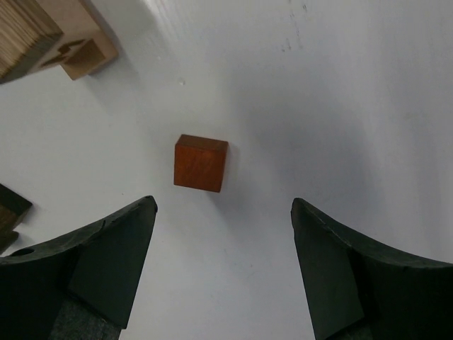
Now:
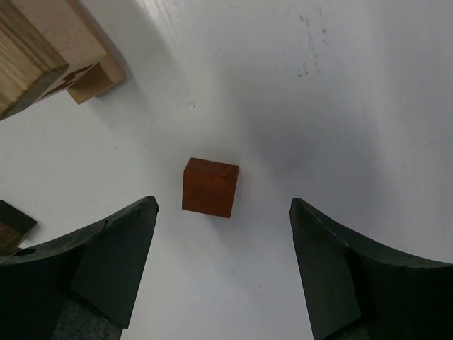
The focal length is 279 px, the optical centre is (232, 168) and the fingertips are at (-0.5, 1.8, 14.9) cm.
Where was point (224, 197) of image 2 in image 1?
[213, 171]
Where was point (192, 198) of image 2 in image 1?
[183, 173]
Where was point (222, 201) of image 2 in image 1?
[212, 175]
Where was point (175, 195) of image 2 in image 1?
[167, 171]
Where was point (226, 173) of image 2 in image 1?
[215, 148]
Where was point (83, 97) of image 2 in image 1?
[77, 72]
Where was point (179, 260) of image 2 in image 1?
[172, 239]
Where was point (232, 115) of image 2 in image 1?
[221, 91]
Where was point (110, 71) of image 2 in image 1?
[103, 46]
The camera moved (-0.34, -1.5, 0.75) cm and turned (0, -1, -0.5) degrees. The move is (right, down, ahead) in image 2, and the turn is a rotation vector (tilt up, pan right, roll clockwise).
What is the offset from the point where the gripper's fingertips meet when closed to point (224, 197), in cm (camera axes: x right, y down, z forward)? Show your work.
Same point in image 1: (213, 171)
Lens distortion: small
Without the rotation = (213, 171) rotated by (0, 1, 0.5) degrees = (218, 171)
Disparity in y = 171 - 197 = -26 px
Pixels from centre = 171 - 168 = 3 px
Depth = (focal length × move down - pixels from centre × move ahead) / disparity = (279 × (-1.5) - 3 × 0.75) / (-26) = (-418.5 - 2.25) / (-26) = -420.75 / (-26) = 16.2 cm
Right of the camera = (x - centre x) × depth / focal length = (224 - 232) × 16.2 / 279 = -0.5 cm
Down from the camera = (y - centre y) × depth / focal length = (197 - 168) × 16.2 / 279 = 1.7 cm
Offset = (right, down, depth) - fingertips = (-0.5, 1.7, 16.2) - (-0.5, 1.8, 14.9) = (0.0, -0.1, 1.3) cm
Between the fingers? maybe
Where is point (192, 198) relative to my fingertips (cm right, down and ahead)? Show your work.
Same point in image 1: (183, 173)
Lens distortion: small
Without the rotation = (183, 173) rotated by (0, 1, 0.5) degrees = (188, 173)
Disparity in y = 173 - 198 = -25 px
Pixels from centre = 173 - 168 = 5 px
Depth = (focal length × move down - pixels from centre × move ahead) / disparity = (279 × (-1.5) - 5 × 0.75) / (-25) = (-418.5 - 3.75) / (-25) = -422.25 / (-25) = 16.9 cm
Right of the camera = (x - centre x) × depth / focal length = (192 - 232) × 16.9 / 279 = -2.4 cm
Down from the camera = (y - centre y) × depth / focal length = (198 - 168) × 16.9 / 279 = 1.8 cm
Offset = (right, down, depth) - fingertips = (-2.4, 1.8, 16.9) - (-0.5, 1.8, 14.9) = (-1.9, 0.0, 2.0) cm
Between the fingers? maybe
